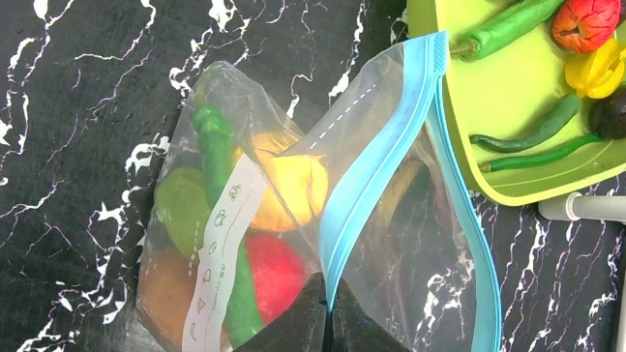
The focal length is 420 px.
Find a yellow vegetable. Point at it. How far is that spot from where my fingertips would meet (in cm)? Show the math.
Where the fingertips would meet: pixel (328, 286), depth ≈ 14.9 cm
Yellow vegetable: pixel (594, 70), depth ≈ 48.4 cm
Ahead = object depth − fingertip depth = 48.4 − 14.9 = 33.5 cm
Right of the fingertips ≈ 30.7 cm
Down from the fingertips ≈ -21.2 cm
Total distance = √(ahead² + right² + down²) = √(33.5² + 30.7² + (-21.2)²) = 50.1 cm
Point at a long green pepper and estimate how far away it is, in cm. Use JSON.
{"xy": [213, 126], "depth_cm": 32.6}
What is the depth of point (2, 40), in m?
0.293
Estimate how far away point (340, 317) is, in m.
0.104
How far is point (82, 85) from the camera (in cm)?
31.6
